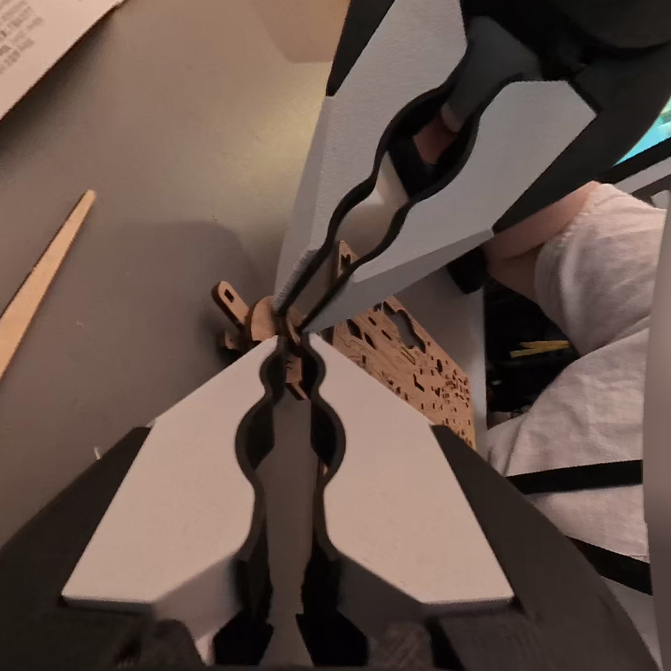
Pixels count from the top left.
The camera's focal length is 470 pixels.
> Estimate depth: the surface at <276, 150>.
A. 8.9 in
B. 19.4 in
A
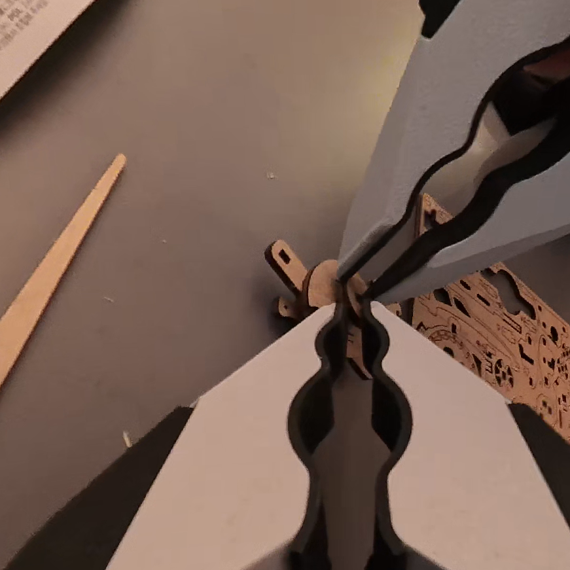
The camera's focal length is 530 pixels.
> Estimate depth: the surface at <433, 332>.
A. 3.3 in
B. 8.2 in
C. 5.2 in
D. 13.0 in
B
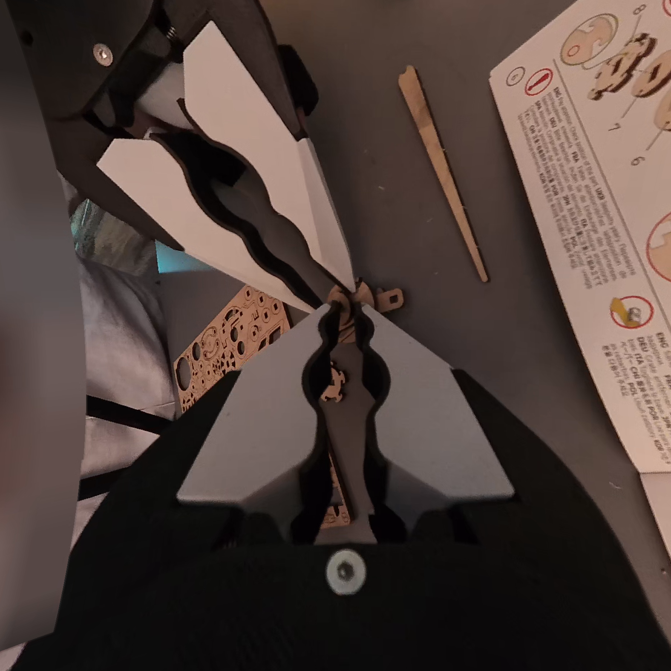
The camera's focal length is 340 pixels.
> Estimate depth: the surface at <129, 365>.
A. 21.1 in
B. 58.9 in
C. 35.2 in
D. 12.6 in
D
